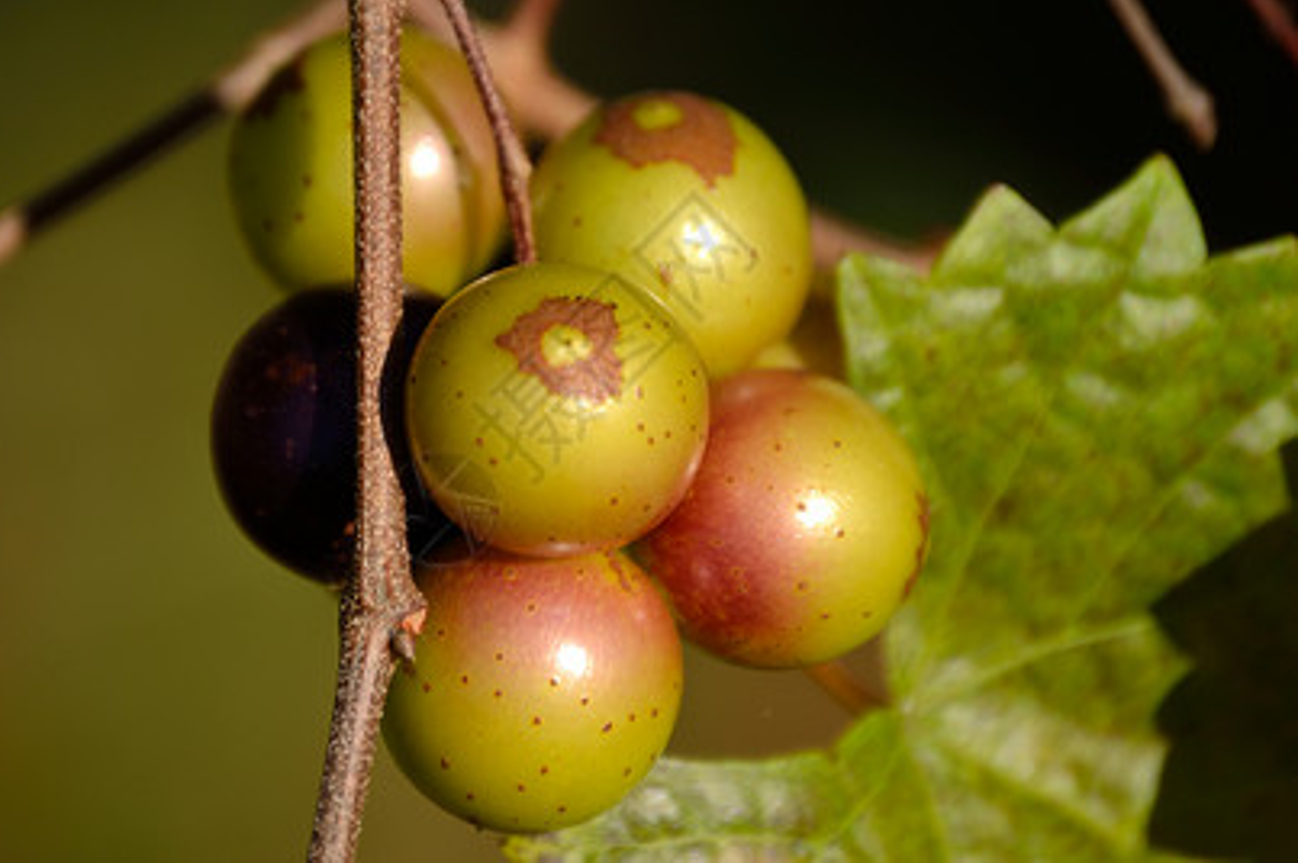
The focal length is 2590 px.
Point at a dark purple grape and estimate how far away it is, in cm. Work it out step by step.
Position in the image: (310, 433)
Edge pixels: (304, 574), (317, 288)
Apparent size = sqrt((317 - 304)^2 + (574 - 288)^2) = 286 px
Actual size: about 2.4 cm
Distance from the camera = focal length * actual size / apparent size = 2590 * 2.4 / 286 = 21.7 cm
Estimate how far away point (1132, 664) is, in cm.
23.9
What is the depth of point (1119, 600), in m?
0.239
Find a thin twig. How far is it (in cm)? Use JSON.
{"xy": [491, 101], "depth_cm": 21.5}
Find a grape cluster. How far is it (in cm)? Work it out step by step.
Position in the image: (568, 445)
Edge pixels: (330, 46), (748, 664)
Apparent size = sqrt((748 - 330)^2 + (664 - 46)^2) = 746 px
Actual size: about 6.2 cm
Distance from the camera = focal length * actual size / apparent size = 2590 * 6.2 / 746 = 21.5 cm
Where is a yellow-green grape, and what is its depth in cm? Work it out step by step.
Position in the image: (555, 410)
Edge pixels: (410, 371), (700, 449)
Apparent size = sqrt((700 - 410)^2 + (449 - 371)^2) = 300 px
Actual size: about 2.3 cm
Distance from the camera = focal length * actual size / apparent size = 2590 * 2.3 / 300 = 19.9 cm
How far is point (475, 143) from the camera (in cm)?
23.1
